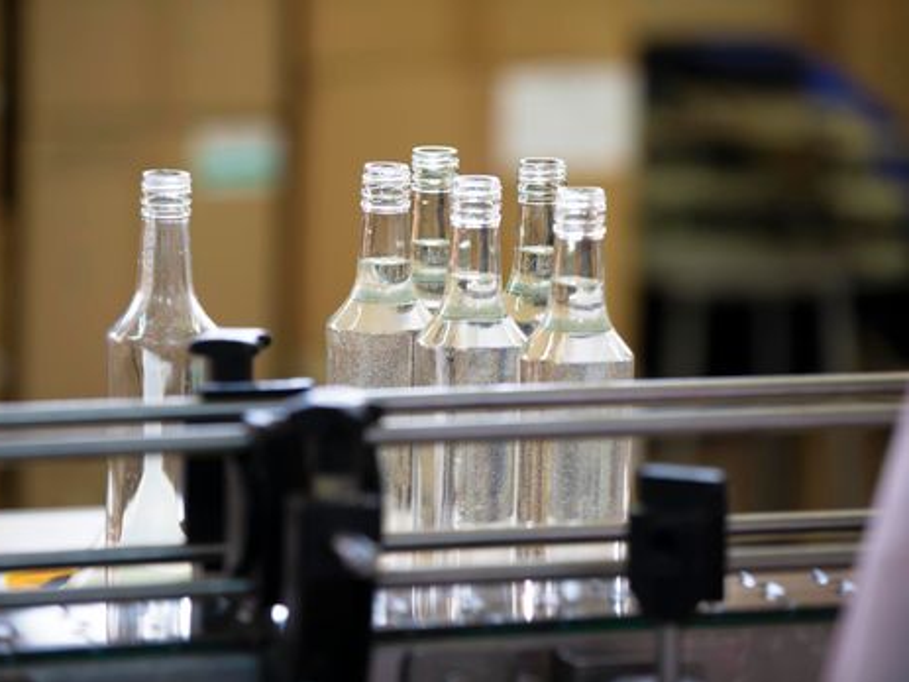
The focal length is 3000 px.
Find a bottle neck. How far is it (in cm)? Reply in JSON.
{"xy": [580, 284], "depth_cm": 210.5}
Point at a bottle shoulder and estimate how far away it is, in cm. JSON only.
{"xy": [578, 346], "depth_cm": 211.1}
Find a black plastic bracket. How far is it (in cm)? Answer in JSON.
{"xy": [678, 539], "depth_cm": 182.2}
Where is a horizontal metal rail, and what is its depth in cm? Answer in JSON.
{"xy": [639, 423], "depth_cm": 182.8}
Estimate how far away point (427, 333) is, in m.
2.14
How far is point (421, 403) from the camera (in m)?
1.82
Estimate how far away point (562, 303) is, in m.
2.11
